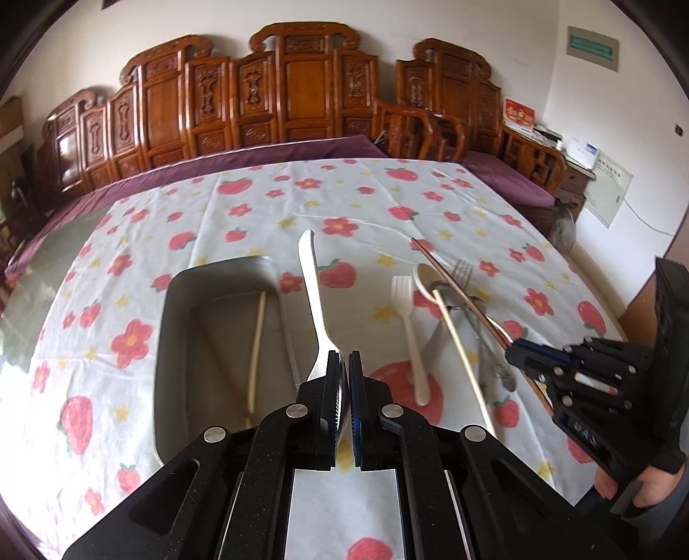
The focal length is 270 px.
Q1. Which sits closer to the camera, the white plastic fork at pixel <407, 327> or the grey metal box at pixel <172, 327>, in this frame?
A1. the grey metal box

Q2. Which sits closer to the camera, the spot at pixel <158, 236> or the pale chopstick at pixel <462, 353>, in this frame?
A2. the pale chopstick at pixel <462, 353>

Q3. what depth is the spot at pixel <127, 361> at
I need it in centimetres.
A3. approximately 22.4 centimetres

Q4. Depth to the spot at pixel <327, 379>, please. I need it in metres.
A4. approximately 0.098 metres

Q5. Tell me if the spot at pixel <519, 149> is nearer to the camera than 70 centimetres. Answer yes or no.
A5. no

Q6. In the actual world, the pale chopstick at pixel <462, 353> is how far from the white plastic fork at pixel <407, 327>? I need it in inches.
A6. approximately 2.7 inches

